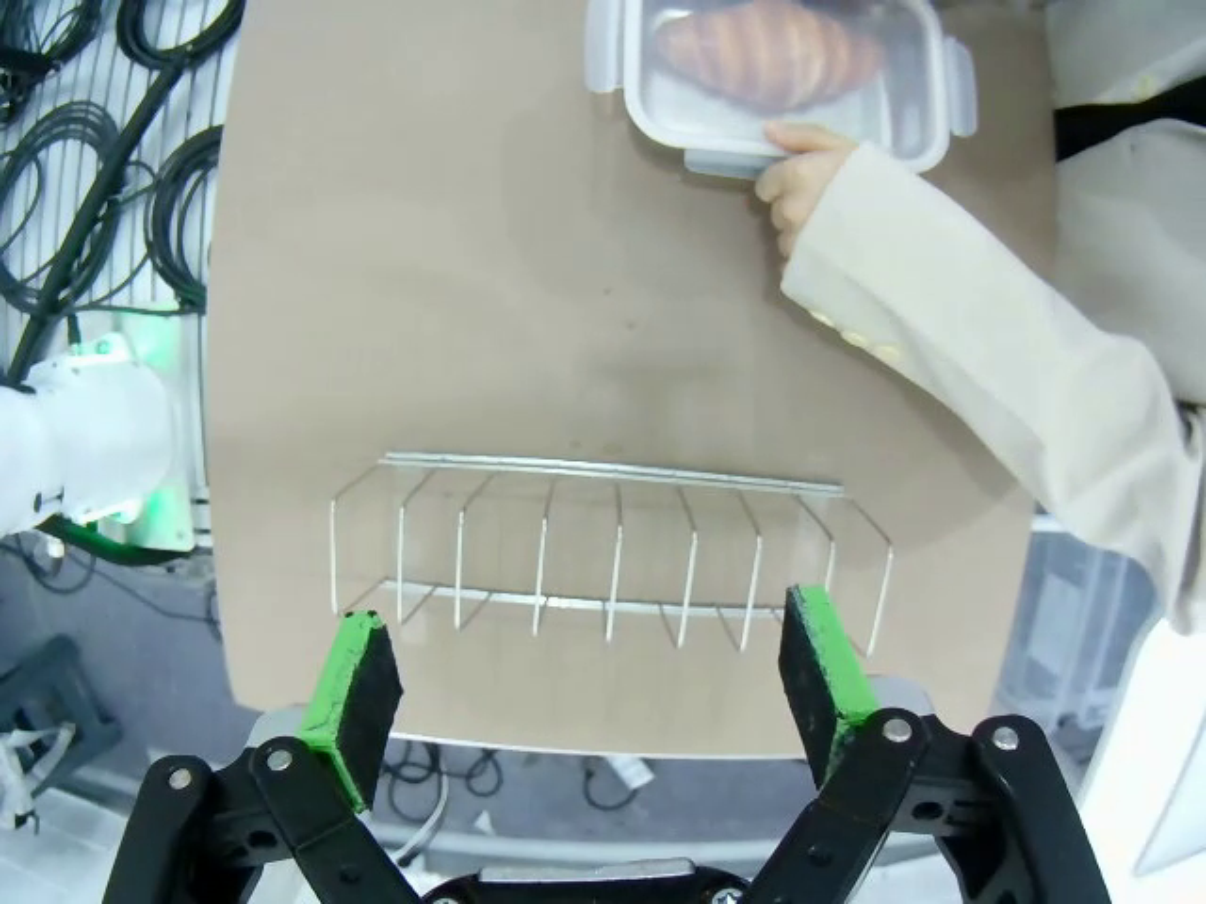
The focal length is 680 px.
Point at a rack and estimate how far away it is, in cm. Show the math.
Pixel: (472, 535)
Edge pixels: (602, 637), (617, 464)
Size in the image = sqrt((617 - 602)^2 + (637 - 464)^2) = 174 px
Actual size: about 11.5 cm
Depth = focal length * actual size / size in the image = 680 * 11.5 / 174 = 44.9 cm
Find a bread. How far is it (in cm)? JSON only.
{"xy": [773, 55], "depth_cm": 35.0}
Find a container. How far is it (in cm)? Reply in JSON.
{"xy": [894, 85], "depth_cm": 36.8}
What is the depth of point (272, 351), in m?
0.42
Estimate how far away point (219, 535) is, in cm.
44.2
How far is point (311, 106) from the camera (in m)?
0.40
